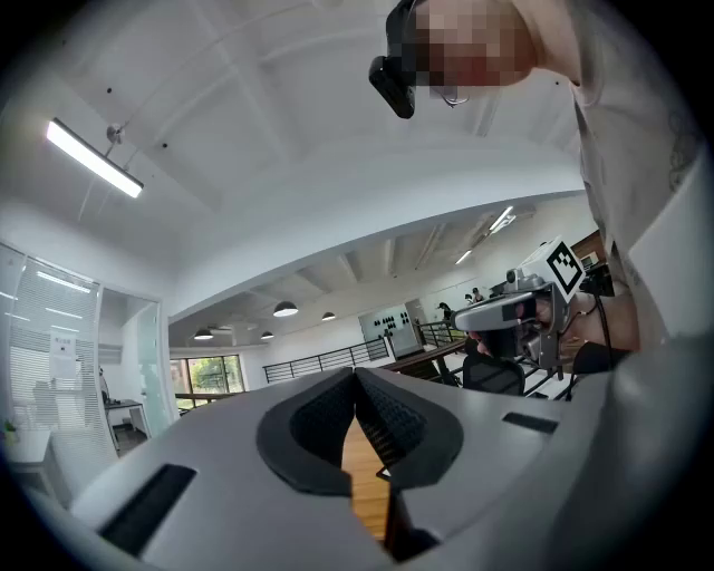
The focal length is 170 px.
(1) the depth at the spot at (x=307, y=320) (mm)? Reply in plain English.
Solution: Seen from the camera, the spot at (x=307, y=320) lies at a depth of 6875 millimeters.
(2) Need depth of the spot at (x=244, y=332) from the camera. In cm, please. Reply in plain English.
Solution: The estimated depth of the spot at (x=244, y=332) from the camera is 489.7 centimeters.
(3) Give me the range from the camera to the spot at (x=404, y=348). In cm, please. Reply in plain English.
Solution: The z-distance from the camera to the spot at (x=404, y=348) is 676.9 centimeters.
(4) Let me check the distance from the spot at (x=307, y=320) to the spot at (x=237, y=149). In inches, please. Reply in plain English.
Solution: A straight line from the spot at (x=307, y=320) to the spot at (x=237, y=149) would be 246.7 inches long.
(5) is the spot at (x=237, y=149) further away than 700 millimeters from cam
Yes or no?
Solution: Yes.
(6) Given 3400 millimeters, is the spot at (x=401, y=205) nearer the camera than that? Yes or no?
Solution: Yes.
